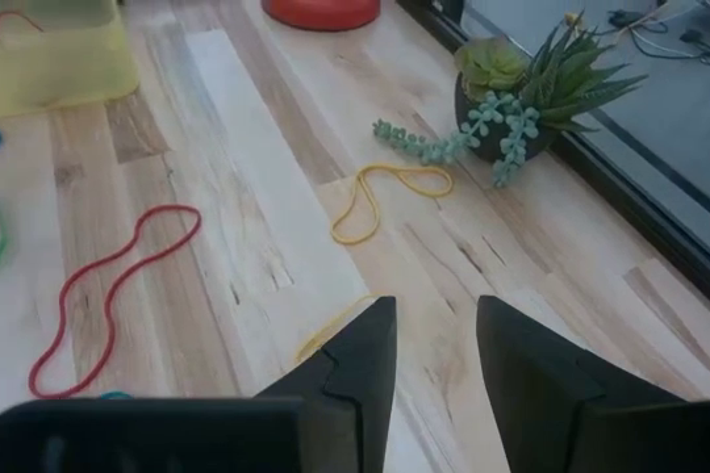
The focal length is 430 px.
If x increases rightward in the image, is the image x of the yellow strip at pixel 400,171 minus the image x of the small potted plant at pixel 522,96 negative or positive?
A) positive
B) negative
Answer: B
Suppose a fan blew on the small potted plant at pixel 522,96 from the side that faces the centre of the picture. Which way would it get pushed, left or right?
A) right
B) left
Answer: A
If the left and right halves of the photo were swapped, would the part of the yellow translucent bin at pixel 51,47 end up in the right half?
A) no
B) yes
Answer: B
Would tapping the yellow translucent bin at pixel 51,47 from the left move it closer to the middle of the image?
A) no
B) yes
Answer: B
